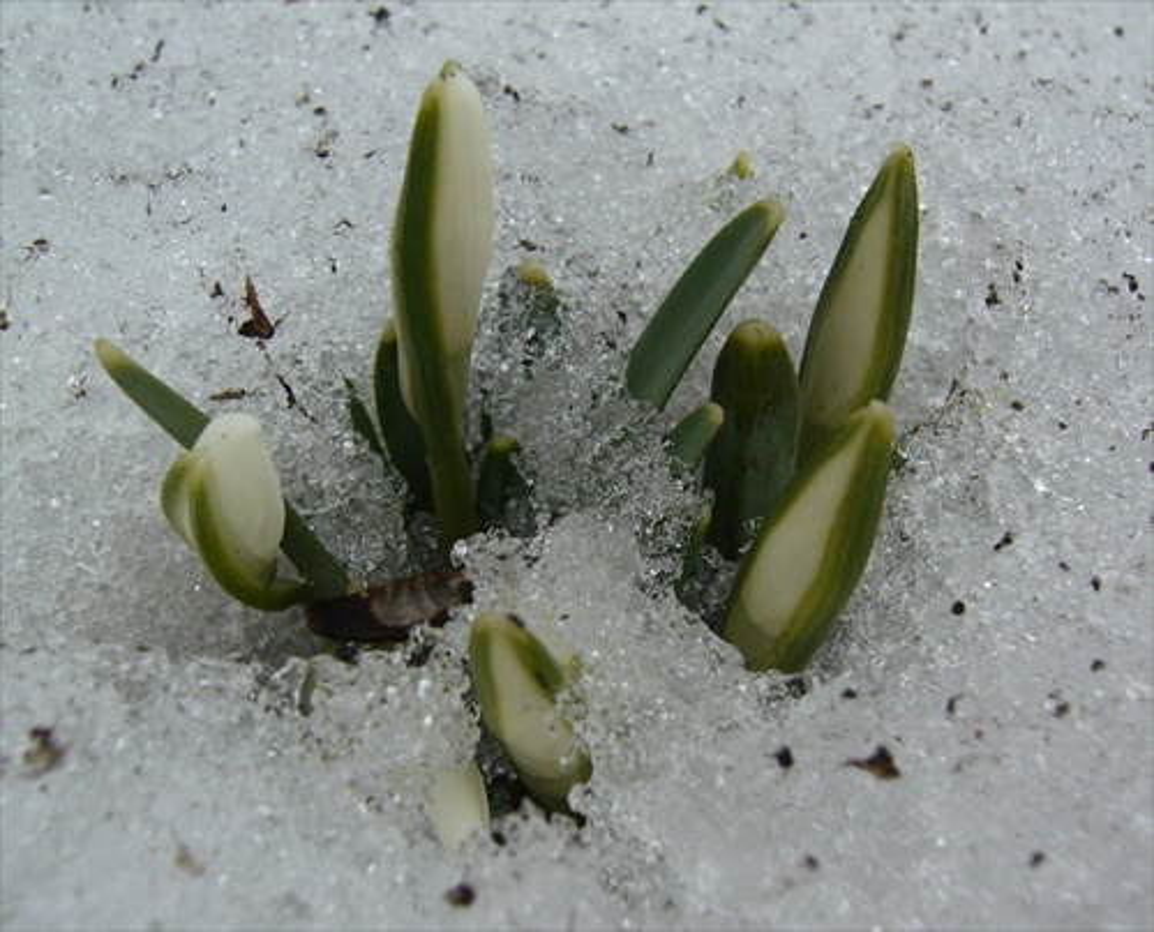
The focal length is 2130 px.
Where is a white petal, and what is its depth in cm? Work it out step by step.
Pixel: (243, 483)
Endpoints: (222, 416), (268, 559)
Size in pixels = sqrt((268 - 222)^2 + (559 - 416)^2) = 150 px
Real size ≈ 1.6 cm
Distance from the camera = focal length * real size / size in pixels = 2130 * 1.6 / 150 = 22.7 cm
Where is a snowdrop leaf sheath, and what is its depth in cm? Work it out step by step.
Pixel: (444, 280)
Endpoints: (444, 547), (448, 63)
Size in pixels = sqrt((448 - 444)^2 + (547 - 63)^2) = 484 px
Real size ≈ 5.1 cm
Distance from the camera = focal length * real size / size in pixels = 2130 * 5.1 / 484 = 22.4 cm
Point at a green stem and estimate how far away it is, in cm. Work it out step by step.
Pixel: (188, 437)
Endpoints: (98, 340), (345, 591)
Size in pixels = sqrt((345 - 98)^2 + (591 - 340)^2) = 352 px
Real size ≈ 3.9 cm
Distance from the camera = focal length * real size / size in pixels = 2130 * 3.9 / 352 = 23.6 cm
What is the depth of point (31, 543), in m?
0.252
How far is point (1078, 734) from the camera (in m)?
0.224
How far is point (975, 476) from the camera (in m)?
0.254
